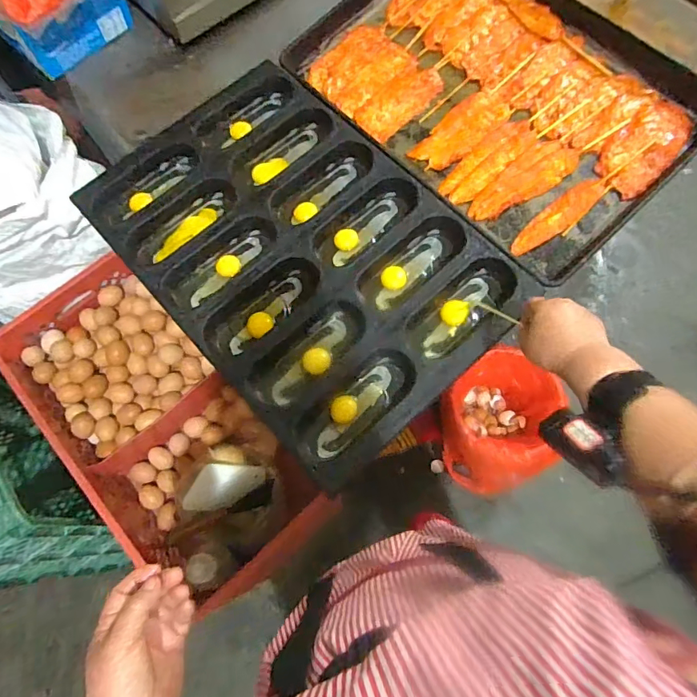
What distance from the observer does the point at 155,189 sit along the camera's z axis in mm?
759

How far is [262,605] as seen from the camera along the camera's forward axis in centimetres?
115.5

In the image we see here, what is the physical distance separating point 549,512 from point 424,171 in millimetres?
931

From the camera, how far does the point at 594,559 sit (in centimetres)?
113.8

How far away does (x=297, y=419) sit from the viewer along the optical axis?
57.9cm

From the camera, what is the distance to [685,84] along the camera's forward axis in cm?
71.4

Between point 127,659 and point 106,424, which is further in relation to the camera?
point 106,424

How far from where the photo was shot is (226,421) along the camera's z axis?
101.4cm

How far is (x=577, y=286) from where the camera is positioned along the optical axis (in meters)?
1.501

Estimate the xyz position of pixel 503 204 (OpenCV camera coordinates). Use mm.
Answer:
(237, -220, 720)

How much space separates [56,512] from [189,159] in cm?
75.4

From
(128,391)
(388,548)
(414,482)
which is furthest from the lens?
(414,482)

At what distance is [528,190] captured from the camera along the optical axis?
0.722 meters

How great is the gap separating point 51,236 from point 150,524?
1.849ft

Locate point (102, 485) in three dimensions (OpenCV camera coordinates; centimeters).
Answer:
(-42.9, 24.0, 82.2)

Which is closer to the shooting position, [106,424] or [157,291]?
[157,291]

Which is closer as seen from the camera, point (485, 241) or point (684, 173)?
point (485, 241)

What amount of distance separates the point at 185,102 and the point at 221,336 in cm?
54.9

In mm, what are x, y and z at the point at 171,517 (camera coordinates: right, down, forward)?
(-344, 329, 913)

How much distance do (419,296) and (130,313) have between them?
64.7 centimetres

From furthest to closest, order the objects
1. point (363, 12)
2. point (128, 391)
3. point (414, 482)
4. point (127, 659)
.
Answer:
point (414, 482)
point (128, 391)
point (363, 12)
point (127, 659)

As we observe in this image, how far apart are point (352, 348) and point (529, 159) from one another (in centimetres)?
41.5

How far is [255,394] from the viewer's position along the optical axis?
61.6 cm
